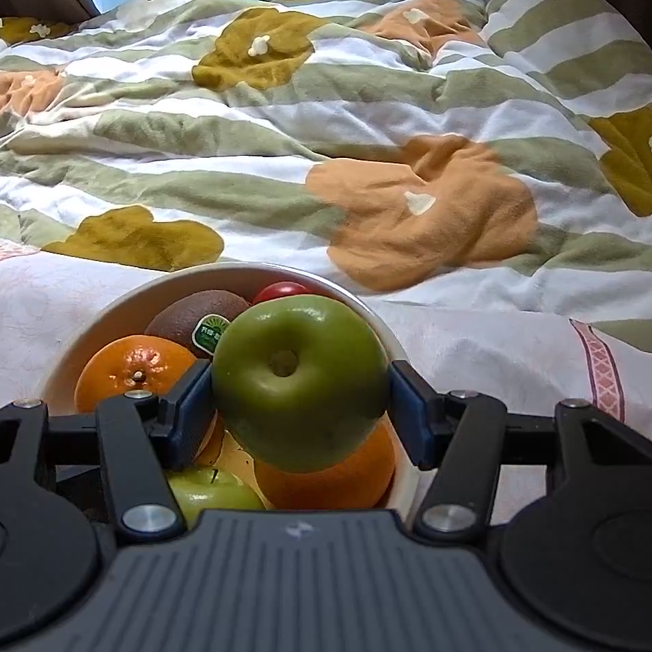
**Question:** closer to camera: the green apple at <299, 368> or the kiwi? Answer in a sentence.
**Answer:** For the green apple at <299, 368> versus the kiwi, closer to the camera is the green apple.

**Question:** Any idea how wide the green apple at <299, 368> is, in cm? Roughly is fine. Answer in a sentence.
**Answer:** The real-world width of the green apple at <299, 368> is close to 4 cm.

